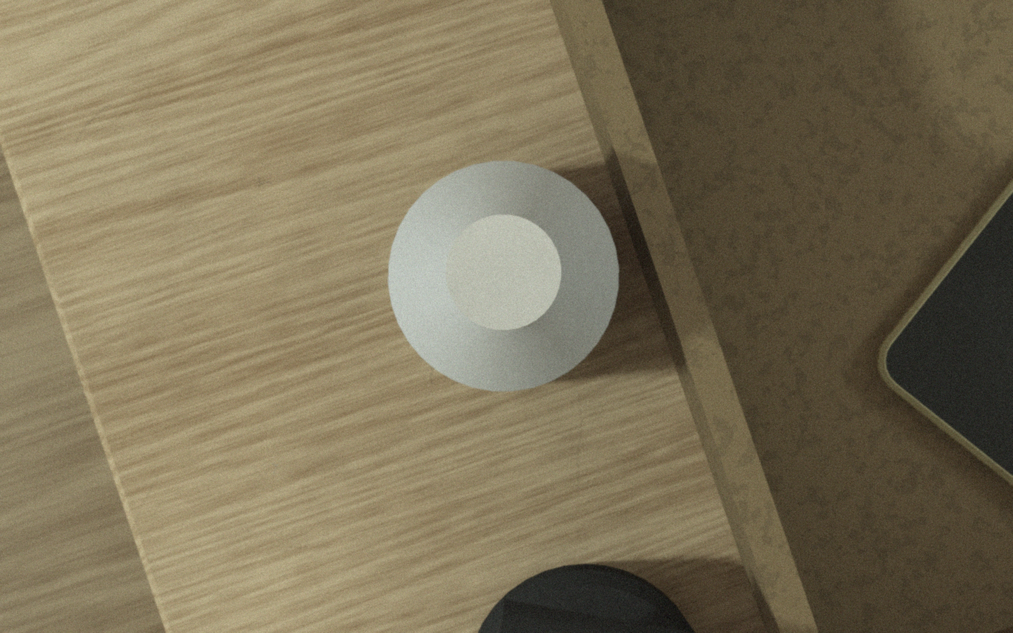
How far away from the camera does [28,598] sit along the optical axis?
1.556m

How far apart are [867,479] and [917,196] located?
8.7 centimetres

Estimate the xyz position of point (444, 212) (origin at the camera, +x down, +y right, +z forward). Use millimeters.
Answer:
(-28, -17, 843)

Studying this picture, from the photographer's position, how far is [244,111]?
95.2cm

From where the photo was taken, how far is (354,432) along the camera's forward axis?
0.951 metres

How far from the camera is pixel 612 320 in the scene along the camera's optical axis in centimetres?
95.1

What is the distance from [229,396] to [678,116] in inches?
6.31

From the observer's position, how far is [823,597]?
3.108 ft

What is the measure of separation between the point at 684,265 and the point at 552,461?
10.1 cm

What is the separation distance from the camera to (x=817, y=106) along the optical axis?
94.9 cm

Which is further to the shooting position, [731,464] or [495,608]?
[495,608]

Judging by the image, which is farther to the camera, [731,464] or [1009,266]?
[1009,266]

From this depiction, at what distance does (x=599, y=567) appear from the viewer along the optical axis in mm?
933

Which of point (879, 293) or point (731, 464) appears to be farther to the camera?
point (879, 293)

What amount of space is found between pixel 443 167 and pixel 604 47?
0.305 feet

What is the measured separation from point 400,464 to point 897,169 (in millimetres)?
175

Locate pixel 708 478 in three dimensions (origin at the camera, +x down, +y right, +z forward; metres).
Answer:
(0.049, 0.061, 0.951)

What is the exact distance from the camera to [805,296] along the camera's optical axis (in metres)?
0.948

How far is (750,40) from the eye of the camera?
37.36 inches

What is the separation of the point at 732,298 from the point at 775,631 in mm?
108

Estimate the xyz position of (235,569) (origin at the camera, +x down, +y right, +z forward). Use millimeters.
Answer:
(77, -82, 950)
